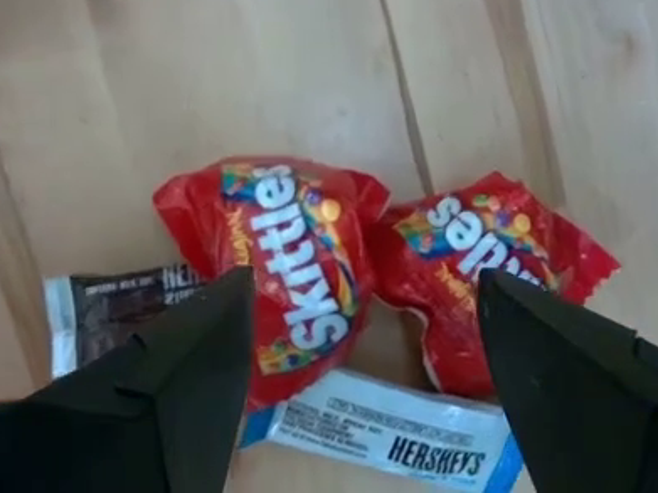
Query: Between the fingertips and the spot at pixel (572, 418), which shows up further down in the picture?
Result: In the picture, the spot at pixel (572, 418) appears further down.
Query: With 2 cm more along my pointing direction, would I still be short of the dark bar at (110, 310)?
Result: yes
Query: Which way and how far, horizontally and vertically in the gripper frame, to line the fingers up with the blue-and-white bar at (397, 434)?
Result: It's 0.5 in right and 2.5 in down.
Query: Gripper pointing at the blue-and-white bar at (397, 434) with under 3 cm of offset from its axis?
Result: no
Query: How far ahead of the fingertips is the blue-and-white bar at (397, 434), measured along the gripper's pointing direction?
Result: Around 1.1 in forward.
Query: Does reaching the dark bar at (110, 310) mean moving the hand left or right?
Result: Pretty sure it's left.
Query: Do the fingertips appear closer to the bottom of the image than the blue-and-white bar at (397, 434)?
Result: No.
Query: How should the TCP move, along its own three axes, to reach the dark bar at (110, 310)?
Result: It's 2.7 in left, 1.1 in down and 1.4 in forward.
